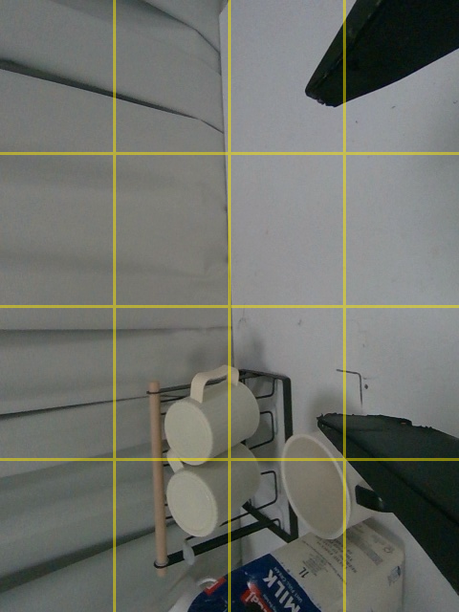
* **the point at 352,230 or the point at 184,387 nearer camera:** point at 352,230
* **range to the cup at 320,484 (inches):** 16.0
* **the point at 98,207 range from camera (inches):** 20.1
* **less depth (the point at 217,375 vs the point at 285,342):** point at 217,375
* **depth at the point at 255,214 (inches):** 23.1
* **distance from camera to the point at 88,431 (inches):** 18.9
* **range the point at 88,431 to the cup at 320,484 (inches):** 11.4
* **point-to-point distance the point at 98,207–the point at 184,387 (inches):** 10.6
